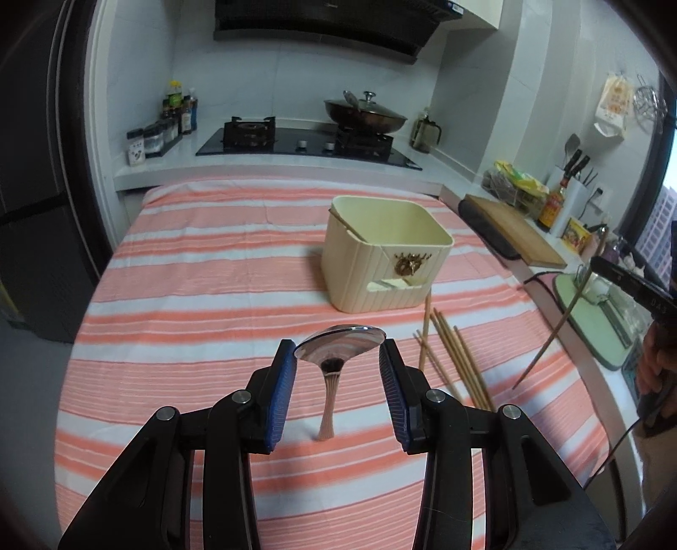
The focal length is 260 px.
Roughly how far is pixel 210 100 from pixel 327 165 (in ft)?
2.439

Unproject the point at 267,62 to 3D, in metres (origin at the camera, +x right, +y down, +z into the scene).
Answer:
(-0.299, -0.939, 0.811)

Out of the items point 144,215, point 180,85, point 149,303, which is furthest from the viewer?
point 180,85

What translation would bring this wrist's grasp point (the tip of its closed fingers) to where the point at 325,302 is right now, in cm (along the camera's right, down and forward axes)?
(-1.6, -0.1, 25.5)

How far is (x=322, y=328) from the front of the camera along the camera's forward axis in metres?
0.347

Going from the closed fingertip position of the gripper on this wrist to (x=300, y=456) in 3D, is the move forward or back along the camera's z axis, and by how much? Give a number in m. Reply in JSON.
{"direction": "forward", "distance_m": 0.090}

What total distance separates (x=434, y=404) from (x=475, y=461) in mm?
274

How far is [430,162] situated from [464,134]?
21.0 centimetres

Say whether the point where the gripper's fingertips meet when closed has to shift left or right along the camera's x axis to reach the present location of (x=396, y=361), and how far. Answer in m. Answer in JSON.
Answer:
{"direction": "right", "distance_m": 0.025}

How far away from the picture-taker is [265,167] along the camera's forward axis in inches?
24.42

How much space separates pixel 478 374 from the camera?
325 millimetres

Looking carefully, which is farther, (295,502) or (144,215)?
(144,215)

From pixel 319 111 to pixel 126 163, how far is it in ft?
2.809

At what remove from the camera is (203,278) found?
0.371 m

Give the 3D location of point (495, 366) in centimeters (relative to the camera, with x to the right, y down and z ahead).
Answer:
(25.1, 13.6, 34.3)

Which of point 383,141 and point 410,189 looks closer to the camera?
point 410,189

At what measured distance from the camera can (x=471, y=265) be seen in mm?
529

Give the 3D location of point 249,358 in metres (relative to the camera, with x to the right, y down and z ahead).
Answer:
(-0.104, 0.095, 0.294)

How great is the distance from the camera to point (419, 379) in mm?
89

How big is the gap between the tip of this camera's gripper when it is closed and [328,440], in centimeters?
17.4

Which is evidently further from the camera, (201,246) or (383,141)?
(383,141)

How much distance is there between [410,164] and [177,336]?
86.6cm

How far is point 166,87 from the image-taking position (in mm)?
671

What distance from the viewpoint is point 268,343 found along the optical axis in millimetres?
316

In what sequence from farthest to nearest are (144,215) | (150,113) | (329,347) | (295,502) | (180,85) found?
(180,85) → (150,113) → (144,215) → (295,502) → (329,347)

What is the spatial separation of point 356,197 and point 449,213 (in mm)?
446

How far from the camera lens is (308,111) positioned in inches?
40.27
